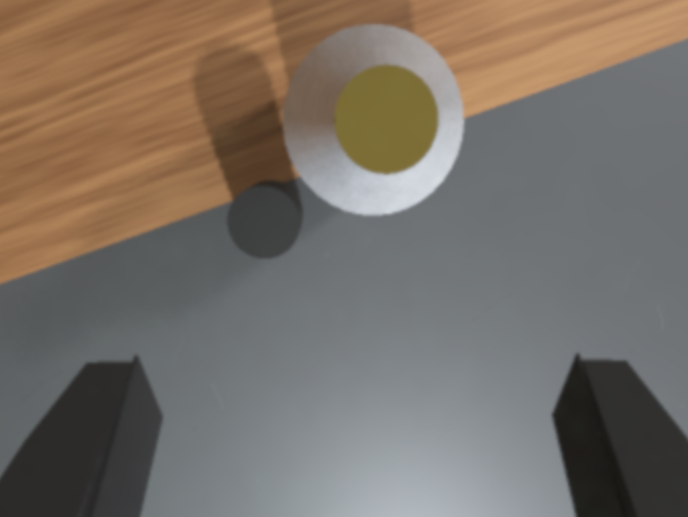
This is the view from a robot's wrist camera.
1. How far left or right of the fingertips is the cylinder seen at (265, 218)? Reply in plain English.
Estimate: 4.9 centimeters to the left.
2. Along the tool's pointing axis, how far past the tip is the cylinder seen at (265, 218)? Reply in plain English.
20.3 centimeters ahead.
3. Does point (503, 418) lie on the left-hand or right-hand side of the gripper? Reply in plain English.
For point (503, 418), it's right.
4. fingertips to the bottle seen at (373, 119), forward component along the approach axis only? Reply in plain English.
About 10.3 centimeters along the axis.
